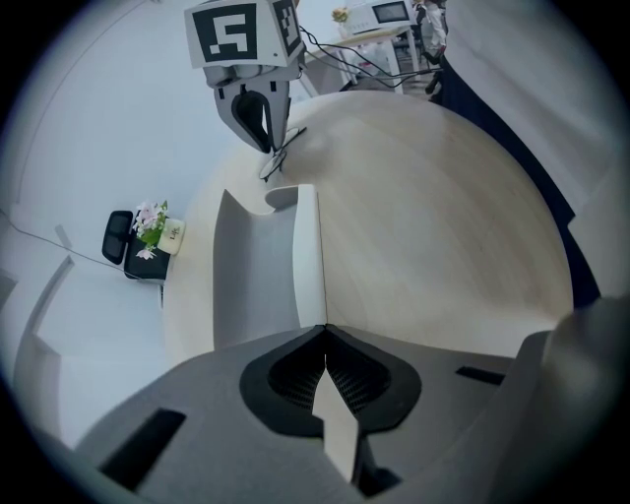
Which is nearer in depth, the spot at (360, 309) or the spot at (214, 204)?
Answer:
It's the spot at (360, 309).
At what distance from the camera does the spot at (322, 212) appear?
Answer:
Depth: 14.8 cm.
Can you estimate how far the spot at (208, 273) is from the spot at (311, 279)?
Answer:
About 23.6 cm apart.
What's the depth to the spot at (311, 279)?
Answer:
It's 12.8 cm away.
Which of the spot at (306, 315) and the spot at (208, 273) is at the greater distance from the camera?
Answer:
The spot at (208, 273) is farther.
What's the camera's distance to the spot at (322, 232)?
Answer:
About 14.1 cm.
Distance from the spot at (214, 204) to the spot at (360, 309)?
Answer:
~40.0 cm
